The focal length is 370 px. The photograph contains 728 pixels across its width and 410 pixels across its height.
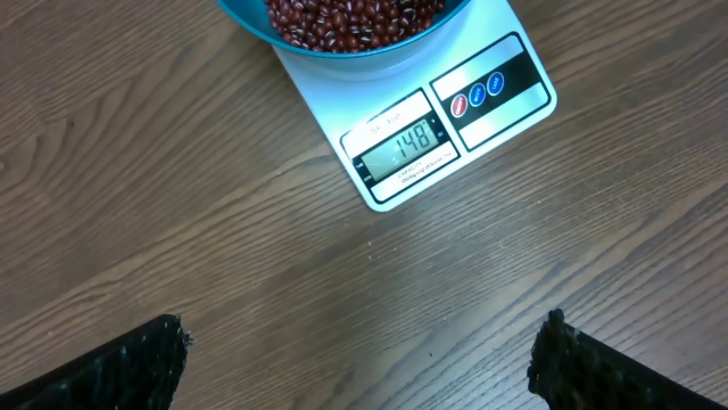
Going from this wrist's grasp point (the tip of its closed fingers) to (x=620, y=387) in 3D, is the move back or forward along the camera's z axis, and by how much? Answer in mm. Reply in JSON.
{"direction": "back", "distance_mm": 29}

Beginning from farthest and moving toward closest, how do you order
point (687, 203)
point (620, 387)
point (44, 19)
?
point (44, 19) > point (687, 203) > point (620, 387)

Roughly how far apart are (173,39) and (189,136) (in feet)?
0.25

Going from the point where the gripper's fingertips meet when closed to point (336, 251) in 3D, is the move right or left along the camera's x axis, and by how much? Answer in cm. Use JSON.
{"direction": "left", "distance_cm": 2.2}

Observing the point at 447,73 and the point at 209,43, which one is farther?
the point at 209,43

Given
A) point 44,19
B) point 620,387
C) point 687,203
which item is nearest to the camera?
point 620,387

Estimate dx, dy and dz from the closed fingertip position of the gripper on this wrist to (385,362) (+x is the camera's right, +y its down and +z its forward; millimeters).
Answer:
(16, 86, 188)

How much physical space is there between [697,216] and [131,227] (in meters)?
0.43

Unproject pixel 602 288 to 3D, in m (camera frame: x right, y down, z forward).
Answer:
(0.175, 0.061, 0.271)

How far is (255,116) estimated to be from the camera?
0.28 m

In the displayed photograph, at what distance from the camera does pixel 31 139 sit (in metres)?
0.30

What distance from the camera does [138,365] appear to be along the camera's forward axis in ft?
0.25

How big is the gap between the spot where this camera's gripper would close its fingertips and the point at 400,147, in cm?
18.2

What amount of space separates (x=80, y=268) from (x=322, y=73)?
0.25 metres

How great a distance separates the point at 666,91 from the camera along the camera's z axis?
0.26m

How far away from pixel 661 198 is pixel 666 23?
0.411 ft

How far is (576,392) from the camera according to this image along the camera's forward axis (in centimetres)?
8.0

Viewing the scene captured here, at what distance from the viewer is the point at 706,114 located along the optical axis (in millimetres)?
262

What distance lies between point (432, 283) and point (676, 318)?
0.18m

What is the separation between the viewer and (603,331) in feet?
0.89

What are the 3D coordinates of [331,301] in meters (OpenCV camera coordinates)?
(-0.026, 0.073, 0.284)

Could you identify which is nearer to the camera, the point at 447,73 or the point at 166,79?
the point at 447,73

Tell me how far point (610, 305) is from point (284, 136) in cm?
27.4

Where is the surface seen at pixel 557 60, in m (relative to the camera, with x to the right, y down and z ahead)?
(0.140, -0.106, 0.267)

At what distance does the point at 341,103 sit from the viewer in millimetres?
255

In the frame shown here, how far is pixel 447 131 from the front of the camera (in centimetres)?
25.7

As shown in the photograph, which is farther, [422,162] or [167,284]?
[167,284]
